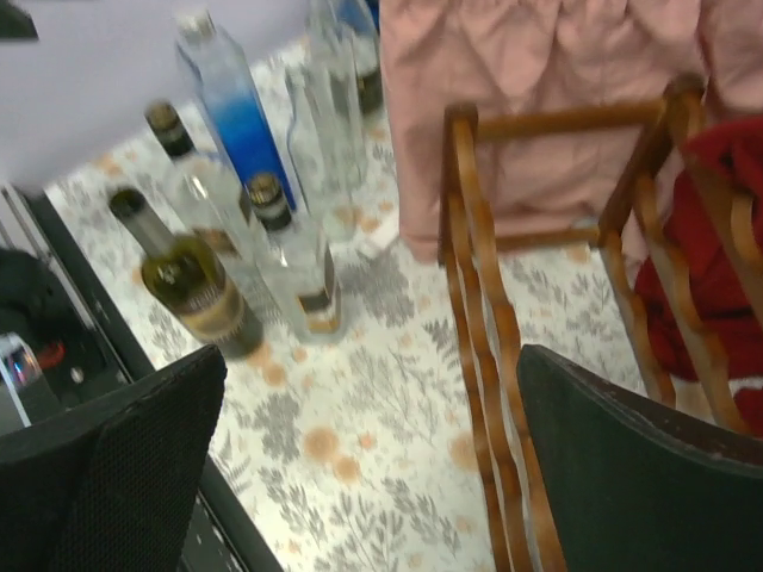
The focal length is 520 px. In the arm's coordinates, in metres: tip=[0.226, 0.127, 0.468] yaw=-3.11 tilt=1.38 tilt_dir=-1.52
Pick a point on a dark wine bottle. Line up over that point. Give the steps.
Dark wine bottle: at (186, 280)
Spot straight below the gripper: (413, 515)
Error right in the picture ~ -0.207 m
Error up in the picture ~ 0.193 m
Picture right, in the arm's axes = (cos(yaw), sin(yaw)) = (cos(-3.11), sin(-3.11)) = (-1.000, -0.032)
Picture up, in the arm's axes = (-sin(yaw), cos(yaw)) = (0.032, -1.000)
Move = error right * picture right + error up * picture up = -0.207 * (-1.000, -0.032) + 0.193 * (0.032, -1.000) = (0.213, -0.186) m
Target = tip + move = (0.226, 0.127) + (0.213, -0.186) = (0.439, -0.059) m
Length of the move = sqrt(0.213**2 + (-0.186)**2) = 0.283 m
Lined up before the move (within 0.02 m)? 0.283 >= 0.02, so no
